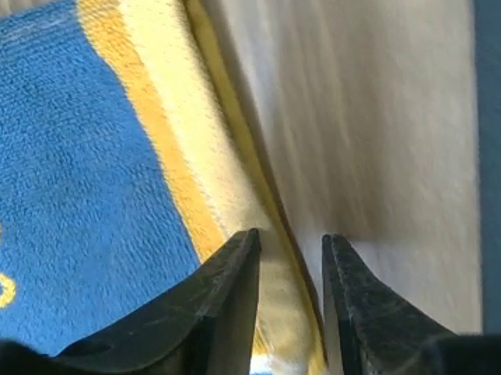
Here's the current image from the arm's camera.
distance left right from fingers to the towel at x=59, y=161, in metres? left 0.067 metres
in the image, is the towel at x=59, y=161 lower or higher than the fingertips higher
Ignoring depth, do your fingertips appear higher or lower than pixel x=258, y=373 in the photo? higher
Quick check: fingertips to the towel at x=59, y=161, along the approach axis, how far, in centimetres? 2.4 centimetres
